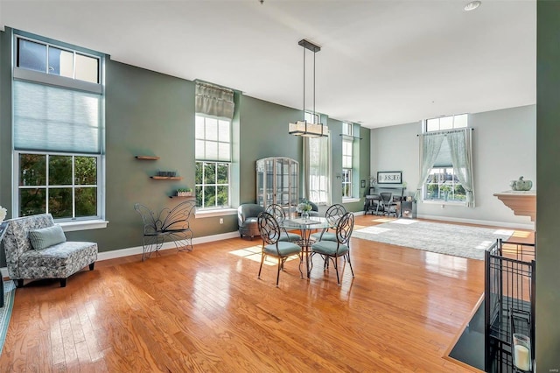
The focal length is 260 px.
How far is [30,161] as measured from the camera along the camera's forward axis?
12.4ft

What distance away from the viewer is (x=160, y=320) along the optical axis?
2473mm

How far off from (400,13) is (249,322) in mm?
3826

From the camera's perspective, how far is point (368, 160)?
10.4m

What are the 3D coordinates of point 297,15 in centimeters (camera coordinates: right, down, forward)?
(21, -208, 317)

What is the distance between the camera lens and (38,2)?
9.68 ft

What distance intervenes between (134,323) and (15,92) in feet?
12.1

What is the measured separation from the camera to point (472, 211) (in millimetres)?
8156

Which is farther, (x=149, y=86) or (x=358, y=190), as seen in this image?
(x=358, y=190)

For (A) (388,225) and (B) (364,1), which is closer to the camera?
(B) (364,1)

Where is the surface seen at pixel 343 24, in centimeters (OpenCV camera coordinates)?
(81, -208, 335)

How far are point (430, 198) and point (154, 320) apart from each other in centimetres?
930

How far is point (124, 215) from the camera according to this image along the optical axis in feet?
14.8

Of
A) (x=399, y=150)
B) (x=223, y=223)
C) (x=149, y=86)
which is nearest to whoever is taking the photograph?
(x=149, y=86)

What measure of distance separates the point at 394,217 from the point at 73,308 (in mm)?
8949

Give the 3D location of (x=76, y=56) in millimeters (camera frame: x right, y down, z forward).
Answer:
(-3233, -2065, 4141)

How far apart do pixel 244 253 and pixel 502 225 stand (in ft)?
25.0

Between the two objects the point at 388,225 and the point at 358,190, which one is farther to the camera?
the point at 358,190

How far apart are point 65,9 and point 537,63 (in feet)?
14.9

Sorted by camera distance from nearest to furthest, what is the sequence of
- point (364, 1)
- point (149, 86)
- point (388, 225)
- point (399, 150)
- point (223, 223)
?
point (364, 1), point (149, 86), point (223, 223), point (388, 225), point (399, 150)

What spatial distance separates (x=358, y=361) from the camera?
1928mm

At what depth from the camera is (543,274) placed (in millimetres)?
1481

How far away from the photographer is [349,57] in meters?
4.25
